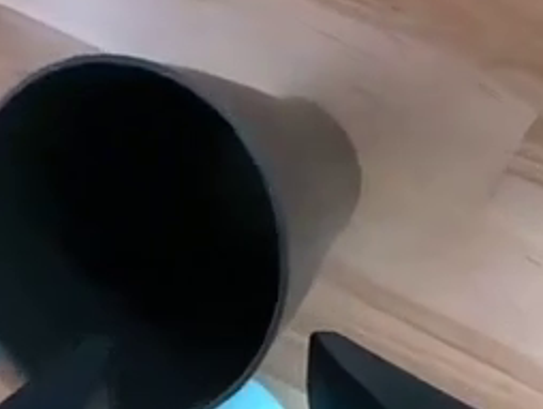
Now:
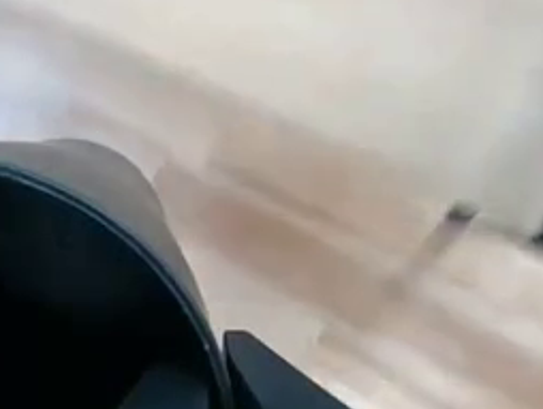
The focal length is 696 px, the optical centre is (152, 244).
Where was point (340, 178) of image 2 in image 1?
out of view
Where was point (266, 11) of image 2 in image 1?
out of view
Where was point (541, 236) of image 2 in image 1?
out of view
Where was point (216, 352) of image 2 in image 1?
on the gripper
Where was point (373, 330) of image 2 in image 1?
out of view
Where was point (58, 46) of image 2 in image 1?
out of view
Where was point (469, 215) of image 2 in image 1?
out of view
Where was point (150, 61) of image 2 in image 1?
out of view
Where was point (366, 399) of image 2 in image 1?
out of view
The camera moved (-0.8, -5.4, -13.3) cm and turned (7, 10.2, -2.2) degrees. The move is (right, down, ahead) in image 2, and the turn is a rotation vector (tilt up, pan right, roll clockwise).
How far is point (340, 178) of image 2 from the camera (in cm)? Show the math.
In image 1: out of view, so can't triangulate
Depth by eye ~ 36.6 cm
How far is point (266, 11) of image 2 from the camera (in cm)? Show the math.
In image 1: out of view, so can't triangulate
Depth by eye ~ 37.1 cm
